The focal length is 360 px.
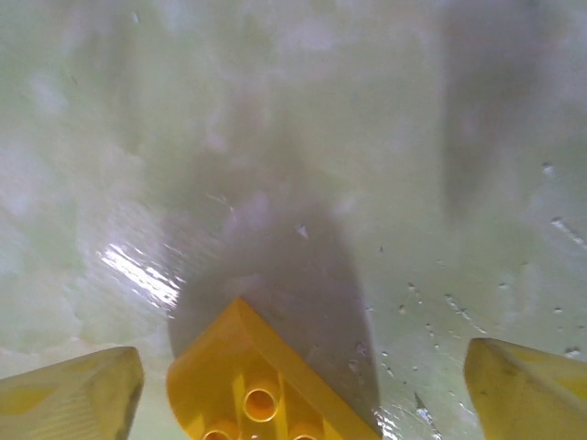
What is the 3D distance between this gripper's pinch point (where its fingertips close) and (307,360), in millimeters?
20

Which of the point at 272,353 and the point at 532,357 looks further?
the point at 272,353

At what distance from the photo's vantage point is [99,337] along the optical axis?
11.9 centimetres

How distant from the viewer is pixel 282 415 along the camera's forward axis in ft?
0.305

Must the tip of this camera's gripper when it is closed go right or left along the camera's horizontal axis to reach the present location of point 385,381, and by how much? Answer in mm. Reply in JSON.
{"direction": "right", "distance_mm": 26}

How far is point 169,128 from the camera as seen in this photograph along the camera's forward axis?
4.50 inches

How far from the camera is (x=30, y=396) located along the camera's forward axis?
71mm

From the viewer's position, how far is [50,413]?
0.062 m

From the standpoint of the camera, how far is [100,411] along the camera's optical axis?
0.076 metres

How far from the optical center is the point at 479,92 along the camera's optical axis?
10.4cm

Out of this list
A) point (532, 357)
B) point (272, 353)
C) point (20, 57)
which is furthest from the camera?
point (20, 57)

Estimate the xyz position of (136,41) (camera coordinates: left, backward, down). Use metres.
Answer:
(0.052, -0.115, -0.058)

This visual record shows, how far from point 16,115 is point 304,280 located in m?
0.113

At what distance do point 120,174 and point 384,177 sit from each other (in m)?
0.085

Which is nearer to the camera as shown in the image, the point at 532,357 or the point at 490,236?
the point at 532,357

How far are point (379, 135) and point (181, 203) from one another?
65mm

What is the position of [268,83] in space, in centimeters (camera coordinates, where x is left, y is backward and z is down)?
(0.9, -11.0, -4.2)

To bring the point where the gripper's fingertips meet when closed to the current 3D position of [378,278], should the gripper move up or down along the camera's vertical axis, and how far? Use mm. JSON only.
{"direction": "up", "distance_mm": 19}

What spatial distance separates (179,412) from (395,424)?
2.54 inches

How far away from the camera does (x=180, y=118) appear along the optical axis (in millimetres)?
114

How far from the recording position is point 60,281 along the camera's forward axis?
0.393 ft

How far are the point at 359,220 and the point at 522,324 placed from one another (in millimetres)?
56

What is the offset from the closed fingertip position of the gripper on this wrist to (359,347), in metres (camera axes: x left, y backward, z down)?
(-0.018, -0.016, 0.003)

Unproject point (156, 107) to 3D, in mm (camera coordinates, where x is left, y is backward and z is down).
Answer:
(45, -115, -36)

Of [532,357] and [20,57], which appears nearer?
[532,357]

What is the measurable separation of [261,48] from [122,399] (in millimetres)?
105

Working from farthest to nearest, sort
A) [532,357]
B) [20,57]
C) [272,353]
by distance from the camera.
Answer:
[20,57] → [272,353] → [532,357]
